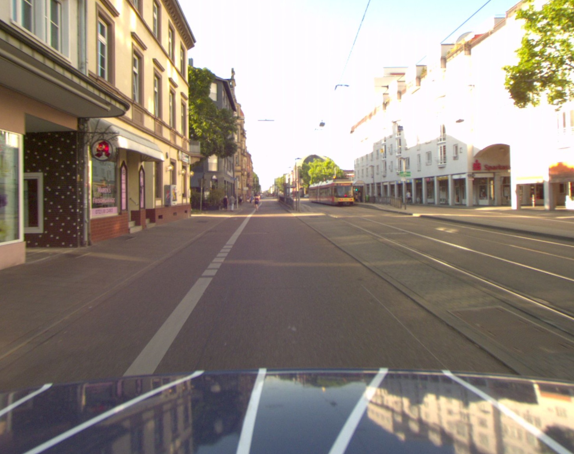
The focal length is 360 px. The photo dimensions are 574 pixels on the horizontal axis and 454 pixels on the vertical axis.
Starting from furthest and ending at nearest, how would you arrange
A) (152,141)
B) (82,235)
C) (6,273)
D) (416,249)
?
(152,141)
(416,249)
(82,235)
(6,273)

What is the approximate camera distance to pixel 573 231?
54.1 feet

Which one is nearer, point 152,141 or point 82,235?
point 82,235

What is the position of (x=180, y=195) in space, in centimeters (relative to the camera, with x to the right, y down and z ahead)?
(-643, -190, 2078)

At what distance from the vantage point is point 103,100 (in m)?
7.32

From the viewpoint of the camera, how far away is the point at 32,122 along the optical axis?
7290 mm

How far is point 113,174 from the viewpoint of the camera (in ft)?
39.5

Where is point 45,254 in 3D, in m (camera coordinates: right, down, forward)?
(-6.37, 0.72, 9.07)

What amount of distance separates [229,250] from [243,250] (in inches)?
16.3

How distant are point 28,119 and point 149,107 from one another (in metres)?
8.47

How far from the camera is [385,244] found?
1255cm

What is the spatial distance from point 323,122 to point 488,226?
9.29 m

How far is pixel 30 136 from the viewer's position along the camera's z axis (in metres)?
8.85

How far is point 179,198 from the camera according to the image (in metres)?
20.4

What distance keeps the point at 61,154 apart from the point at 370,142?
66187 mm

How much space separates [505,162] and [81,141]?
129 feet

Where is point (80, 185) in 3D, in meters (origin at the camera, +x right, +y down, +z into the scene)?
(-5.72, -1.13, 9.36)

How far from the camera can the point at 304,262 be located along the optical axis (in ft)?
29.9

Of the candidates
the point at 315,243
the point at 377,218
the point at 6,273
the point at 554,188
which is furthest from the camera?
the point at 554,188

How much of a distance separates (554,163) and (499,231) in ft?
52.5

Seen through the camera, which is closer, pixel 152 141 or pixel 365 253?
pixel 365 253

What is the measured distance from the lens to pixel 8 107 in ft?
21.4

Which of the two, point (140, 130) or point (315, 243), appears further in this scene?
point (140, 130)
